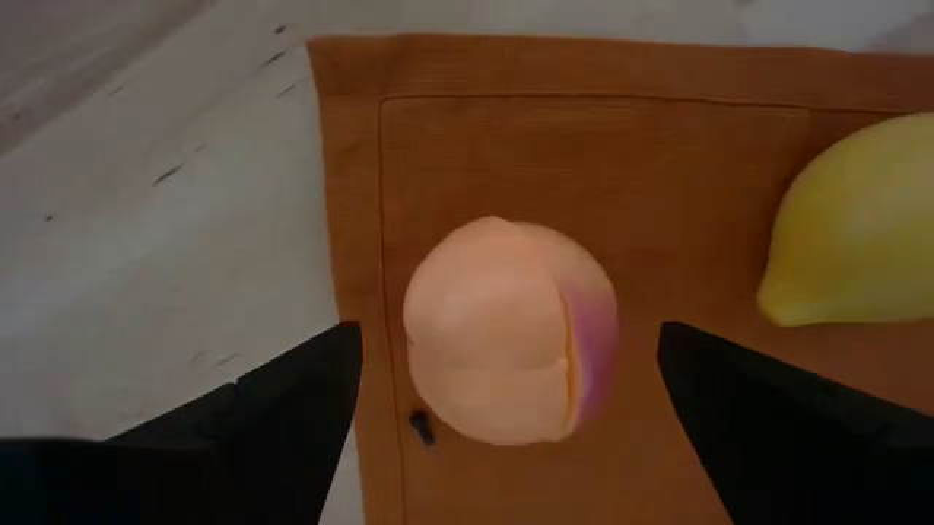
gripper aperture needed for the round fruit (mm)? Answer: Somewhere near 47 millimetres.
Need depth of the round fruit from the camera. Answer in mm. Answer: It's about 93 millimetres away.
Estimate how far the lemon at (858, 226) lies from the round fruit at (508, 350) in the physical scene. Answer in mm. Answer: They're about 78 millimetres apart.
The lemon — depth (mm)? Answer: The lemon sits about 98 millimetres away.
